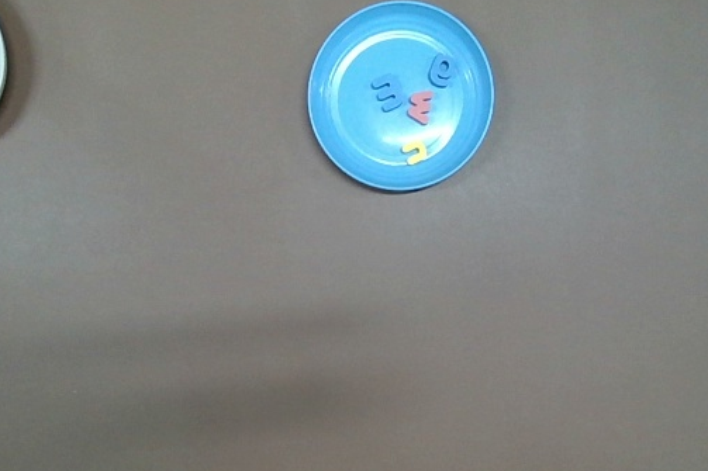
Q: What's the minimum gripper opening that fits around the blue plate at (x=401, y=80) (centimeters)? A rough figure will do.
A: I'd put it at 20 cm.
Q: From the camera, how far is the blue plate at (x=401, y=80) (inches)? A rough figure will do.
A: Somewhere near 23 in.
